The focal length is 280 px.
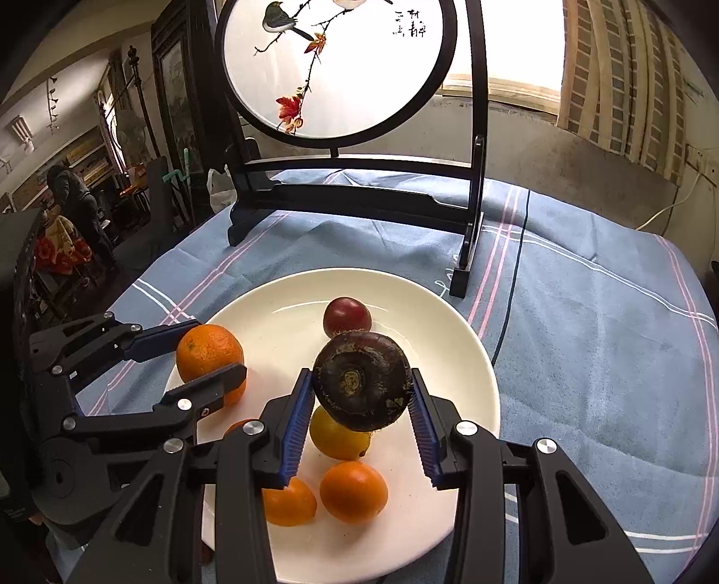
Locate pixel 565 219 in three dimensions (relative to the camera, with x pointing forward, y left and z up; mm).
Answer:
(335, -322, 137)

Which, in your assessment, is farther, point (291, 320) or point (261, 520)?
point (291, 320)

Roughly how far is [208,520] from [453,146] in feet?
3.448

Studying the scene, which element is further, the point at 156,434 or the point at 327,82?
the point at 327,82

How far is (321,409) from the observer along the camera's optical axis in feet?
0.531

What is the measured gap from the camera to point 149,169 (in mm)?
1373

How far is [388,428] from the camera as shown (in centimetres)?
17.8

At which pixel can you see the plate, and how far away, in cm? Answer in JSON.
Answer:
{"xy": [450, 342], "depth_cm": 19.8}

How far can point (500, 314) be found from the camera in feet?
0.789

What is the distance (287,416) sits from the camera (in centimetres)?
8.4

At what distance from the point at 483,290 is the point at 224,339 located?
0.784 ft

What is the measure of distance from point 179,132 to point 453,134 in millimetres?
1495

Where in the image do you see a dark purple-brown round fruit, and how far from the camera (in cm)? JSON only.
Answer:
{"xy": [362, 380], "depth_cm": 10.5}

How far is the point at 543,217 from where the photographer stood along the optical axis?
33.9 cm

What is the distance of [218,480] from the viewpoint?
0.169 ft

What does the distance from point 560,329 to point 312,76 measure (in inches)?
14.64

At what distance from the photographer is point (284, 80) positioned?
237 millimetres

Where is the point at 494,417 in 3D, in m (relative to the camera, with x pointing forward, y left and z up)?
(0.143, -0.080, -0.067)

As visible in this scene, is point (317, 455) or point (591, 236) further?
point (591, 236)

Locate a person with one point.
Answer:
[74,198]
